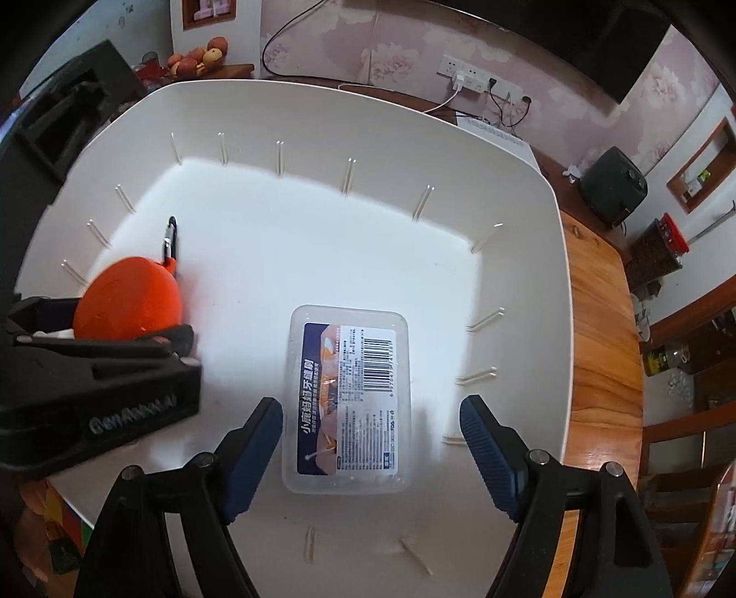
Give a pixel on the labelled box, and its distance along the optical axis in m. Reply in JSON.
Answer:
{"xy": [347, 396], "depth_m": 0.123}

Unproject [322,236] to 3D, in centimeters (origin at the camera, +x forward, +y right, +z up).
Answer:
(19.1, -3.5, 6.2)

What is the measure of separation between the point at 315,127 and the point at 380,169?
0.056 m

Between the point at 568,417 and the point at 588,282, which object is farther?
the point at 588,282

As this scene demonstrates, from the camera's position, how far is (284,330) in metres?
0.163

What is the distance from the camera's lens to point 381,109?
13.6cm

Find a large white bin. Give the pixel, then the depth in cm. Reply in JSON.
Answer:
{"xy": [519, 193], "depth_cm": 15.3}

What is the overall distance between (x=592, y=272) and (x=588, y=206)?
96.3 cm

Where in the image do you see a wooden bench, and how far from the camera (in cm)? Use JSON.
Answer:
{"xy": [594, 330], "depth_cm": 21.8}

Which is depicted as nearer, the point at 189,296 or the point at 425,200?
the point at 189,296

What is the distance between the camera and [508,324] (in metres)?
0.143

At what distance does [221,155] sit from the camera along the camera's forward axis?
19.0 cm

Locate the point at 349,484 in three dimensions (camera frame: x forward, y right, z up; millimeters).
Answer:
(110, -10, -70)

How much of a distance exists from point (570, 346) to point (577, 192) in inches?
48.04

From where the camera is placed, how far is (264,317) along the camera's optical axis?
163 mm

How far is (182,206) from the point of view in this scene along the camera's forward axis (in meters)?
0.180

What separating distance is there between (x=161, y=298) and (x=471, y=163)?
0.633 ft

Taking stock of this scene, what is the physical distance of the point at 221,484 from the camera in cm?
6.1

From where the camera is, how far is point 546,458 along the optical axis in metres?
0.067

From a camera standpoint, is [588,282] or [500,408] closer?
[500,408]
